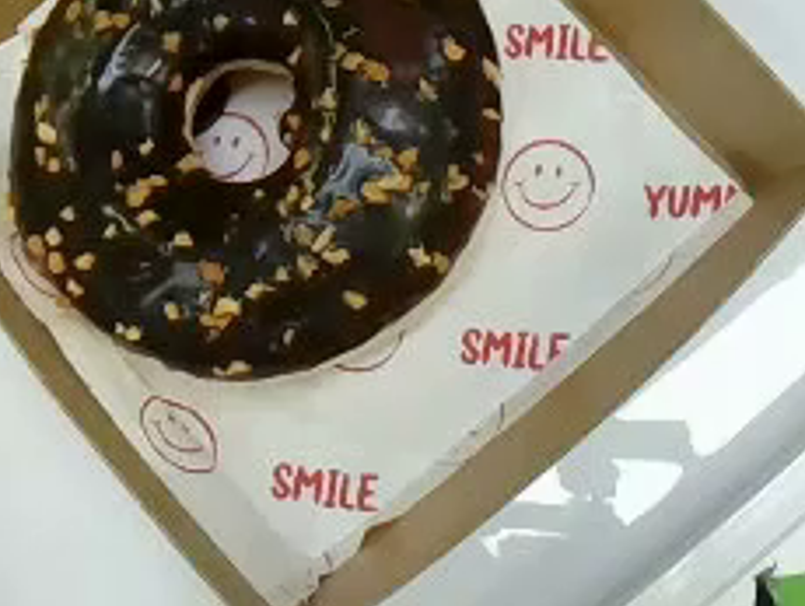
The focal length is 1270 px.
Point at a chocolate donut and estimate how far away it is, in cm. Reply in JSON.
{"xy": [236, 281], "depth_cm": 21.1}
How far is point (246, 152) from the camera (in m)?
0.25
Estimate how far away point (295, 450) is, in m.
0.24
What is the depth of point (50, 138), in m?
0.22
